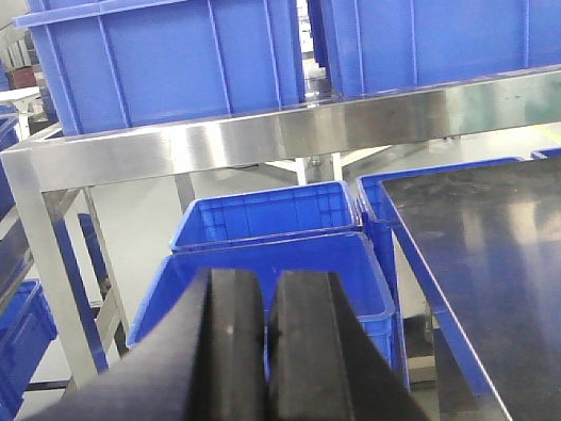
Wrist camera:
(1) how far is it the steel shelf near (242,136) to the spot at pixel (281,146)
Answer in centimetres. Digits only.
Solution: 4.8
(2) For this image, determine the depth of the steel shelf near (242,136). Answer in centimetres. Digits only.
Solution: 62.0
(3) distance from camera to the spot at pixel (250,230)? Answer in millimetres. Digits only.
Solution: 1433
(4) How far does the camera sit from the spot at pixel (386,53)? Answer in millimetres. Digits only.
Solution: 653
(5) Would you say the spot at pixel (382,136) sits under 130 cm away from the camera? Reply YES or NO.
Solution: YES
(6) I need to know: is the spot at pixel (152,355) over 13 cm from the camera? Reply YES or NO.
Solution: NO
